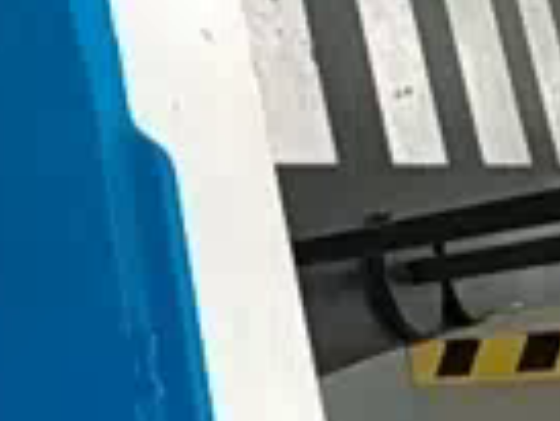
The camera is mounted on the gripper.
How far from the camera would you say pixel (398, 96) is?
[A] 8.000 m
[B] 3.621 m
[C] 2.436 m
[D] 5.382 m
C
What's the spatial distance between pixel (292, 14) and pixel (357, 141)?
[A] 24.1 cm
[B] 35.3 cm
B
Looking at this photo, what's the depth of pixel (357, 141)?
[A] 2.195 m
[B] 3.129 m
A
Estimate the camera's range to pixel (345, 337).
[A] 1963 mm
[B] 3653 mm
A
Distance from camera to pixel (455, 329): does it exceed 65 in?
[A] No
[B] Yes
B
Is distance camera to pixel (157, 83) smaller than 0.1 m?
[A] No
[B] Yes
A
